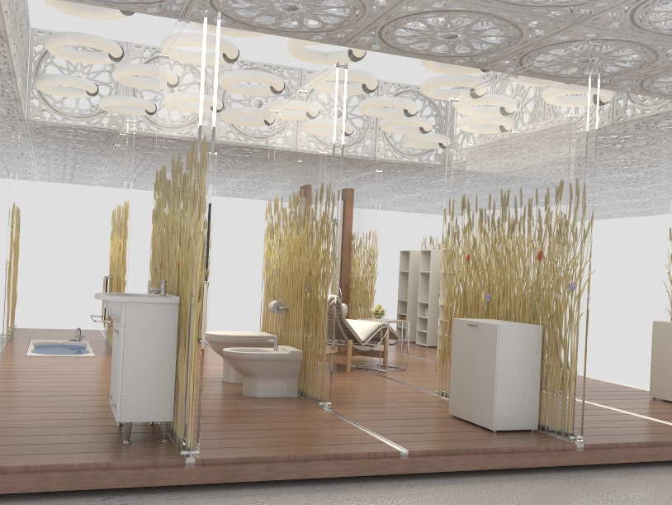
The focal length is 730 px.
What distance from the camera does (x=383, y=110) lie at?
30.0ft

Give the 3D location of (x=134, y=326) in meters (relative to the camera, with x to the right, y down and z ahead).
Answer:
(-1.12, 0.41, 4.05)

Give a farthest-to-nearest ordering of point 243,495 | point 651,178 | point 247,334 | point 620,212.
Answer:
point 620,212 > point 651,178 > point 247,334 > point 243,495

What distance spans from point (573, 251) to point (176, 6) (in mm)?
3256

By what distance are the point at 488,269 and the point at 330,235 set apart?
49.6 inches

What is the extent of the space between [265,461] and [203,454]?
0.34 meters

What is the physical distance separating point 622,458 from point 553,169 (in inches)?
77.2

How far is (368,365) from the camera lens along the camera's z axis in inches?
322

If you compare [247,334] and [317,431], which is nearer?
[317,431]

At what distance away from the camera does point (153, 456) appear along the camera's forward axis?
380cm

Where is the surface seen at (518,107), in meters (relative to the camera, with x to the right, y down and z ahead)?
(1.35, -1.07, 5.50)

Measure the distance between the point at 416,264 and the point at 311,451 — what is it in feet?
25.7

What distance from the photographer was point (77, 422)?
4519 mm

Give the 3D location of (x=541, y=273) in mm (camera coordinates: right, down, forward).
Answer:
(1425, 150, 5104)

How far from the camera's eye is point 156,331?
409 cm

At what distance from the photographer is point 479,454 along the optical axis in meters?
4.40

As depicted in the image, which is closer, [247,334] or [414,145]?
[247,334]

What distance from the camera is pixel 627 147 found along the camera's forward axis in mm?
9334

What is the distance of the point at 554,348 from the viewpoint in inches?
194

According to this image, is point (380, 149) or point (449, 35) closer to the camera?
point (449, 35)

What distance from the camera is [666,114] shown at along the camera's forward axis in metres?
7.53

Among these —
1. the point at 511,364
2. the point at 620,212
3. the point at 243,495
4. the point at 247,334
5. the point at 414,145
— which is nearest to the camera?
the point at 243,495

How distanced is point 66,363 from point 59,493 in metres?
3.82
